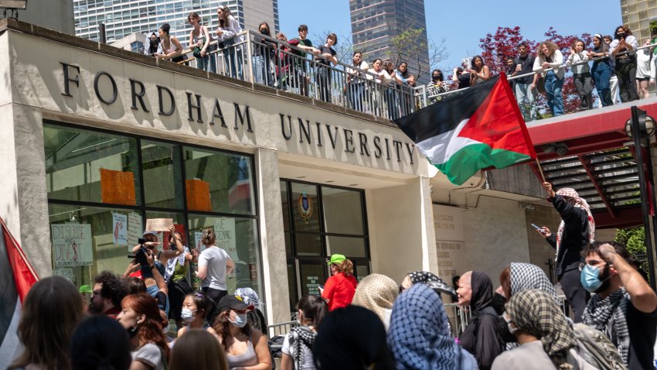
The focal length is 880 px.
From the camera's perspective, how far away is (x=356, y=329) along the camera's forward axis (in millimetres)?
3691

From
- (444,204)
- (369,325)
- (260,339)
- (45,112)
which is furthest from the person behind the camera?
(444,204)

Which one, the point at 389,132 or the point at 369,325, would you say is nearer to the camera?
the point at 369,325

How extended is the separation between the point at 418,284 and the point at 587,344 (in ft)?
3.89

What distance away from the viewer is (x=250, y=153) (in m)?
14.6

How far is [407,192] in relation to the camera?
1906 cm

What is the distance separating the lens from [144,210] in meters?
12.7

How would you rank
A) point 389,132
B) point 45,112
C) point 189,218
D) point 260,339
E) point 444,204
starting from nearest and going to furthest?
point 260,339
point 45,112
point 189,218
point 389,132
point 444,204

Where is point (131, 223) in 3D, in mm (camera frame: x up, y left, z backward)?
(-541, 2791, -12469)

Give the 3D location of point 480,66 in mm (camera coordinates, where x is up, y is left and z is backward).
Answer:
(2515, -3219, -18703)

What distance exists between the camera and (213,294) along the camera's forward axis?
11.2 meters

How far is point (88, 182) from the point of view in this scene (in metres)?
12.0

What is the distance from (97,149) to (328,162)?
5123 millimetres

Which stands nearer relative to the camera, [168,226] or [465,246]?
[168,226]

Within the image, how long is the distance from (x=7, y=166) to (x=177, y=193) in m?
3.21

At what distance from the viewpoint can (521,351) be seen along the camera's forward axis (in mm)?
4855

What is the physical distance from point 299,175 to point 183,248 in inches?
244

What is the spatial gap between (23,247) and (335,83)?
315 inches

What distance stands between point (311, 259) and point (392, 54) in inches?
1119

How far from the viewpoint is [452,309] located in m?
18.0

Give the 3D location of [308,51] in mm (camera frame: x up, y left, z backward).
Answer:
(2472, 380, -16359)

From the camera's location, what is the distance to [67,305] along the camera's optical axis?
4.42 metres
